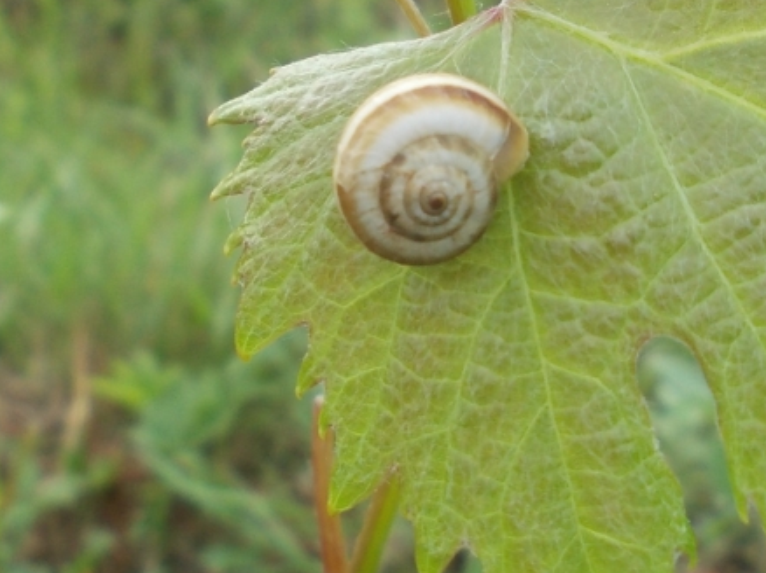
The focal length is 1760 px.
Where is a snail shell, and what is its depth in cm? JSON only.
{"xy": [427, 166], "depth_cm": 13.7}
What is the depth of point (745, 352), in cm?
14.9
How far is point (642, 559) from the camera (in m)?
0.150
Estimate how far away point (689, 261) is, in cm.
15.1
